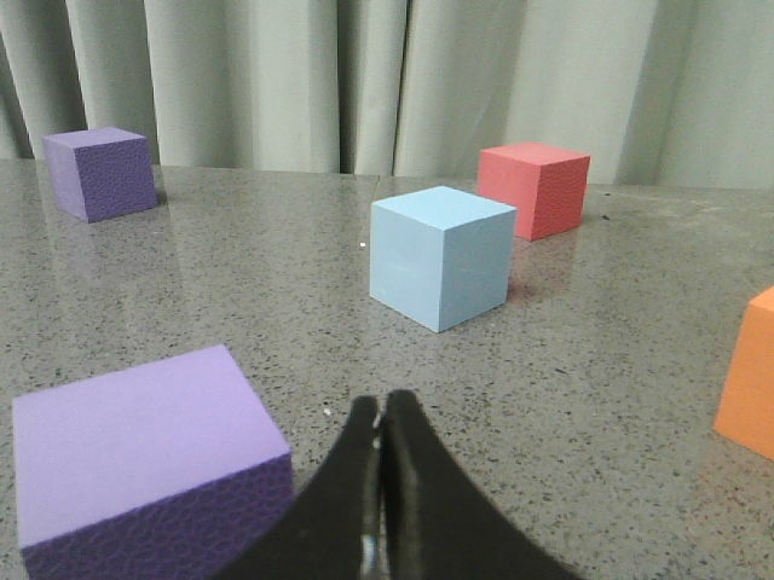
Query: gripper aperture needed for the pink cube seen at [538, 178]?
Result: 8.3 cm
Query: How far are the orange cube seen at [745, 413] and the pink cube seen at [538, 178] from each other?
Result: 23.6 cm
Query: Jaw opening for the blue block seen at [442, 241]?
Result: 8.2 cm
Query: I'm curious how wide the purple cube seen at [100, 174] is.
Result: 8.0 cm
